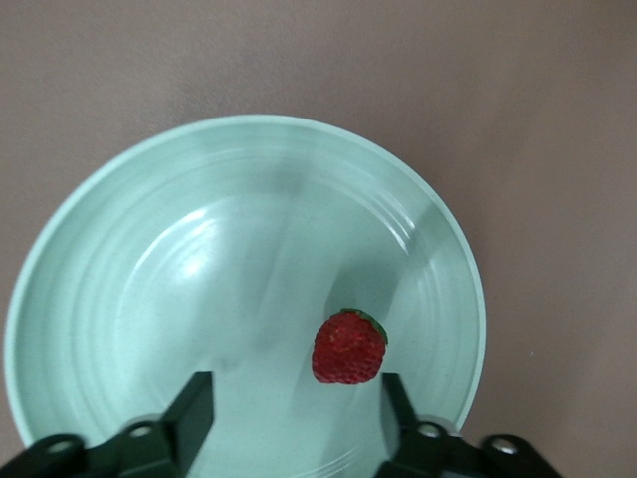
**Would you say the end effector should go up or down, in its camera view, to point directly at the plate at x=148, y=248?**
up

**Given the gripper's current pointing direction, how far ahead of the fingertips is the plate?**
0.7 centimetres

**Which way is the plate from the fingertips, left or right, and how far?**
left: 6.4 centimetres

